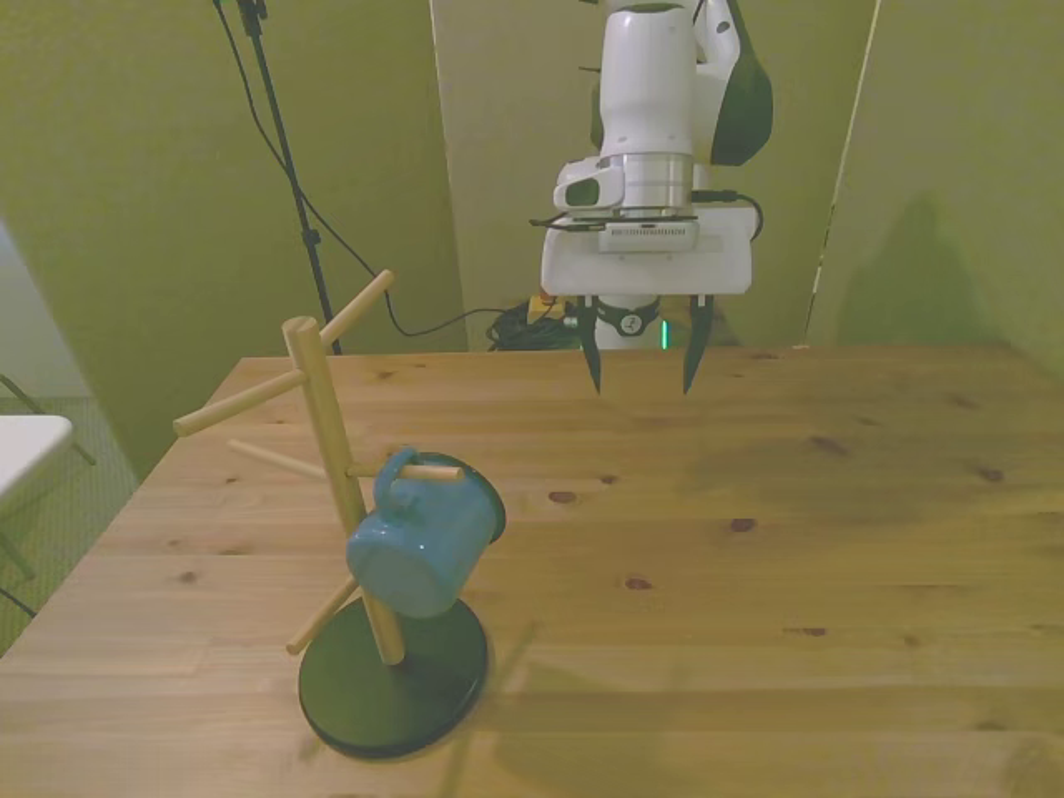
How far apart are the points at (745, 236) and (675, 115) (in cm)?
12.7
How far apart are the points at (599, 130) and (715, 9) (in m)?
0.210
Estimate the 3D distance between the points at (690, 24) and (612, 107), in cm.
9.4
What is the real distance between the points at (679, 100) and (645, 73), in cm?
3.7
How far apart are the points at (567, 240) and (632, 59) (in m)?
0.163
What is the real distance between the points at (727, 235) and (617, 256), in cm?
10.3
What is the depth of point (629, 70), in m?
0.567
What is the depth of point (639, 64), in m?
0.562
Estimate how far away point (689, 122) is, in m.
0.585
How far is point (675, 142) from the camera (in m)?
0.579
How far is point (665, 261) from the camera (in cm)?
62.2
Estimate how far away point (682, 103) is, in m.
0.571
